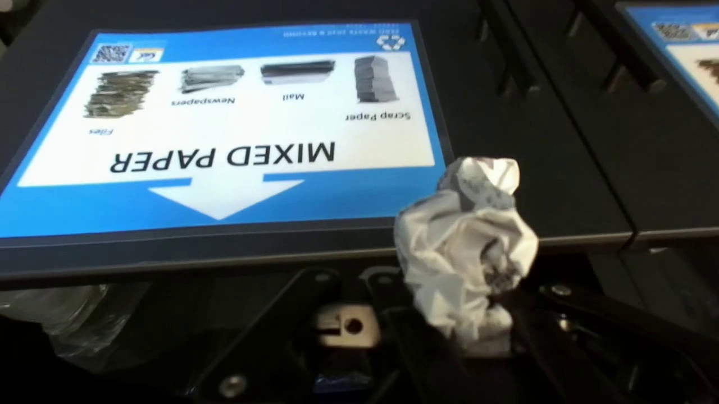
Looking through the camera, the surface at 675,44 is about 33.7 cm away.
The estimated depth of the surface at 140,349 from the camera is 42.3 cm.
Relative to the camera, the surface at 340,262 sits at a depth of 22.9 cm.
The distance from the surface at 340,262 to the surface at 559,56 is 24.7 cm.
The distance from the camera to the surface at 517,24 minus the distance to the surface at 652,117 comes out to 7.6 cm.
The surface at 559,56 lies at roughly 32.8 cm from the camera.
